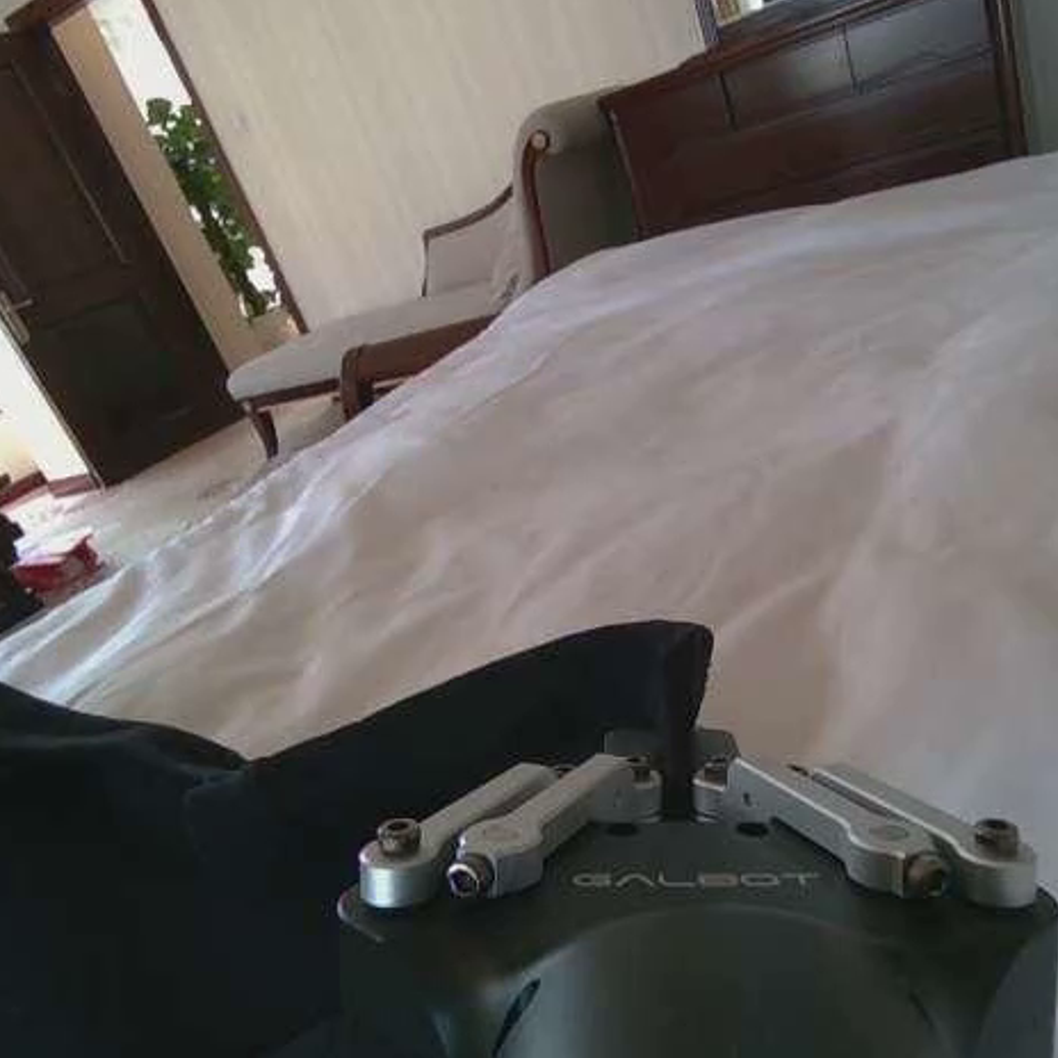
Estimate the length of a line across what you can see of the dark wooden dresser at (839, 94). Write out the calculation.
Actual size ≈ 111.6 cm
Opposite edges: (618, 143), (1012, 56)
Size in the image = √((1012 − 618)² + (143 − 56)²) = 403 px
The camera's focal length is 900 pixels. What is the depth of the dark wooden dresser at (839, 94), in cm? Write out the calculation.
Distance = focal length × actual size ÷ size in the image = 900 × 111.6 ÷ 403 = 249.2 cm
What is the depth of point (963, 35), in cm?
223.9
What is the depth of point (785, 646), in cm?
33.4
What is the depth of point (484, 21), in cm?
321.5
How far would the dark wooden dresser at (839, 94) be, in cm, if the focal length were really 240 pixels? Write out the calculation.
Distance = focal length × actual size ÷ size in the image = 240 × 111.6 ÷ 403 = 66.5 cm
